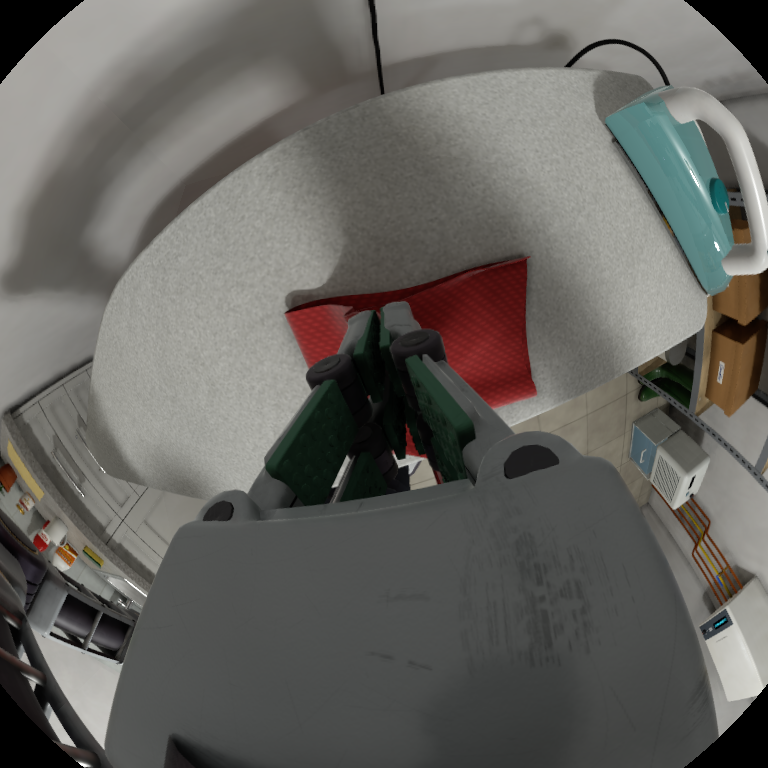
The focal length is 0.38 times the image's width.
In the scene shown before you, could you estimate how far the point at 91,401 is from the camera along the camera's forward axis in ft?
1.04

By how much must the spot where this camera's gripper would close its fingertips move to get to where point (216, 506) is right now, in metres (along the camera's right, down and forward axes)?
(-0.038, 0.030, -0.080)

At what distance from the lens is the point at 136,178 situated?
242 millimetres

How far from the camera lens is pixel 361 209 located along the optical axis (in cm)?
22.3

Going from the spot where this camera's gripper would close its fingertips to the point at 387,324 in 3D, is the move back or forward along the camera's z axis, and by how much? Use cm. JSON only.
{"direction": "back", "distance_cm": 2.4}

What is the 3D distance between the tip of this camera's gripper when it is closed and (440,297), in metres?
0.15

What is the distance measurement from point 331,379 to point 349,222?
201mm

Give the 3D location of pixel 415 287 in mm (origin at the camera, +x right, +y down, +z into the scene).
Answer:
(28, -86, 251)

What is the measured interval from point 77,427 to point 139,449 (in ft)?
2.84

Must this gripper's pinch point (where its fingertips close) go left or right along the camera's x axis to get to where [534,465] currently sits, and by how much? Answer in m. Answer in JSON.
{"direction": "right", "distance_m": 0.017}

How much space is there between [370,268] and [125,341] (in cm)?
32.9

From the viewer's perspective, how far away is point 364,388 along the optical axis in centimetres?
9.8

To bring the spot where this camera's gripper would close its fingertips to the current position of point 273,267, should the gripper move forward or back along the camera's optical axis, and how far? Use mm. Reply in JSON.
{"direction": "forward", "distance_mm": 116}

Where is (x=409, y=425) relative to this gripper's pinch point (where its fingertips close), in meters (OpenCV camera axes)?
(0.005, 0.021, -0.022)

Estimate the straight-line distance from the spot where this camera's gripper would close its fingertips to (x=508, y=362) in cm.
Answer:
19.3

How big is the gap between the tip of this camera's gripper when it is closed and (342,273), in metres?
0.16

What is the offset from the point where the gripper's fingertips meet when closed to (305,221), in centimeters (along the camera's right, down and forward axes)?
(-7.4, -13.9, 9.9)

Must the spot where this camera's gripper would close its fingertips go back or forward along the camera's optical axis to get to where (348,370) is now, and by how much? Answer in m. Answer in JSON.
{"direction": "back", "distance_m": 0.042}

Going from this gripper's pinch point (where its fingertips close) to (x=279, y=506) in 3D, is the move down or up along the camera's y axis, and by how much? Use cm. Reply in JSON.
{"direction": "down", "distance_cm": 3.2}

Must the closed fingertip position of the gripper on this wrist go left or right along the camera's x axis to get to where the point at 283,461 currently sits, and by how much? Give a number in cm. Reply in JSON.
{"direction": "left", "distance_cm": 2.6}
